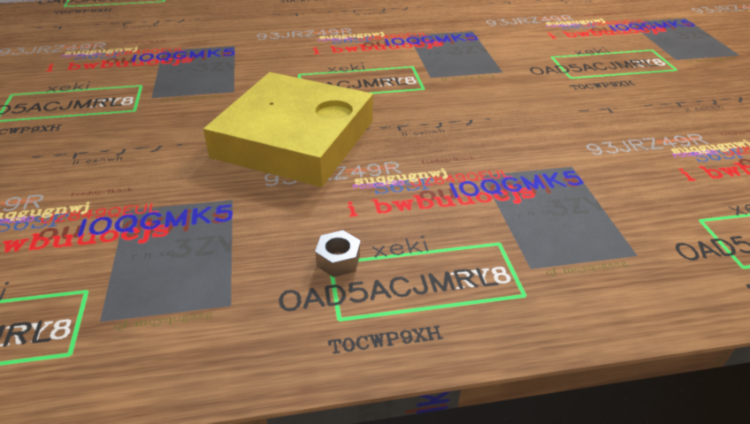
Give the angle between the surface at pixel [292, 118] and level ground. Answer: 0°
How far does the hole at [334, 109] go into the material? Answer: 0.8 cm
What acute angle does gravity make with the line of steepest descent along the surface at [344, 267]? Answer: 0°
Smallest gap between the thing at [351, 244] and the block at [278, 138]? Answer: 9.8 cm
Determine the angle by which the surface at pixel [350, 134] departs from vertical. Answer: 0°
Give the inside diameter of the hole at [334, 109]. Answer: 4.5 cm
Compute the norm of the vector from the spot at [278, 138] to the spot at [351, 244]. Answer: 17.5 cm
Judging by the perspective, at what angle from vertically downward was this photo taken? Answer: 50°
